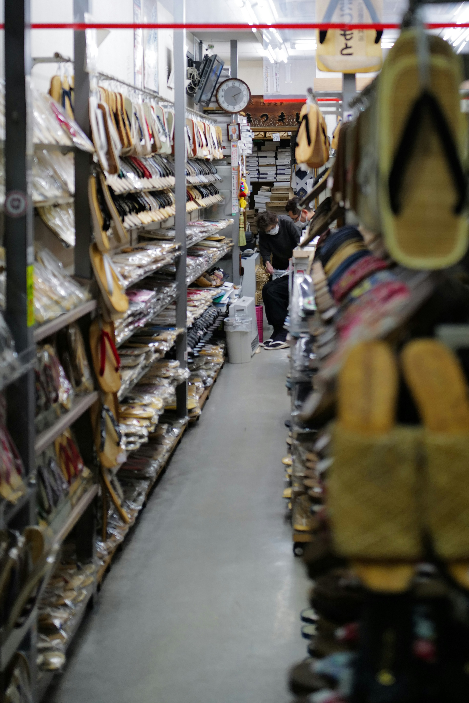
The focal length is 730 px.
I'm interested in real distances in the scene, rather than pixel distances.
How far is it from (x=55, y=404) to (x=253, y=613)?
1373 millimetres

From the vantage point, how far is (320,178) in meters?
4.54

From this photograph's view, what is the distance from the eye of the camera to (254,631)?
10.4 ft

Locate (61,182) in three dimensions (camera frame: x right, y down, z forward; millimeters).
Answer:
(-737, -723, 3098)

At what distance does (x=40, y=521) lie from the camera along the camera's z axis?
2.67 meters

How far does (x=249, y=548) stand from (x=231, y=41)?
696cm

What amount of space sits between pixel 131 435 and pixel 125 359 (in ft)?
1.72

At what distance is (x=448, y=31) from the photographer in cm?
416

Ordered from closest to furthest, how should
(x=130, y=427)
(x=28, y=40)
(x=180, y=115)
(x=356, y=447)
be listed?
(x=356, y=447), (x=28, y=40), (x=130, y=427), (x=180, y=115)

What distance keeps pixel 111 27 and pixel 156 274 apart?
2845 mm

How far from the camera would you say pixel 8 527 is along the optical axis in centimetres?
228

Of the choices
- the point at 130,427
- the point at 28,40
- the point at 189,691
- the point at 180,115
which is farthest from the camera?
the point at 180,115

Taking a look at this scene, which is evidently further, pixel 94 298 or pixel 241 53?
pixel 241 53

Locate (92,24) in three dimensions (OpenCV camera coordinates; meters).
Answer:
(-0.57, -1.32, 2.93)

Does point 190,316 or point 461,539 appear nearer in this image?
point 461,539

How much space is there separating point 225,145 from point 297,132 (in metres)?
4.19

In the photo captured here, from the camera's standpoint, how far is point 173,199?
18.7 feet

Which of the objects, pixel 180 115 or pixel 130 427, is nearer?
pixel 130 427

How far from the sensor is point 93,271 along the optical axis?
3.16 metres

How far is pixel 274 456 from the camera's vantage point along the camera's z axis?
5.41 m

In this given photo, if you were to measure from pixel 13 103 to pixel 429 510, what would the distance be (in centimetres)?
178

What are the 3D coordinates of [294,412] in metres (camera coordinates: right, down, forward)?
(0.31, 0.32, 3.79)

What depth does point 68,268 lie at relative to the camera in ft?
12.9
